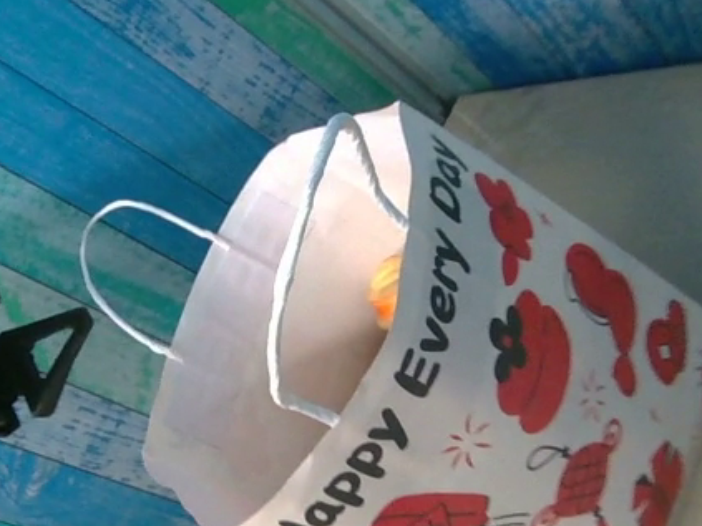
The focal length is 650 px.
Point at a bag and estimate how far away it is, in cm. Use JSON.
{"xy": [535, 395], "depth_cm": 25.7}
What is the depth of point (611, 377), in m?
0.294
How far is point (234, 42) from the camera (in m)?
0.657
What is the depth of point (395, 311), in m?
0.214
